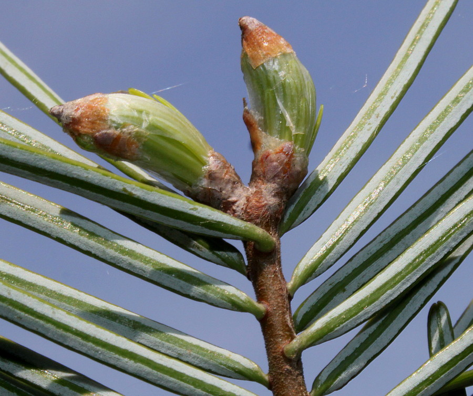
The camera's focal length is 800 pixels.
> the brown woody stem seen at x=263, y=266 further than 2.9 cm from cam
Yes.
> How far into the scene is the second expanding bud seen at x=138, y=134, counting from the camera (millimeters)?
54 mm.
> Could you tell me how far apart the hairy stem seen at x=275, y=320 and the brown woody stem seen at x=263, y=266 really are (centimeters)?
0.4 cm.
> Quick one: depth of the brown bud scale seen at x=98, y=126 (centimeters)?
5.4 cm.
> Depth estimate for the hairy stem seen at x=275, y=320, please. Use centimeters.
5.5 cm.
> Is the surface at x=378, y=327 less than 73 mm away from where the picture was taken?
Yes.
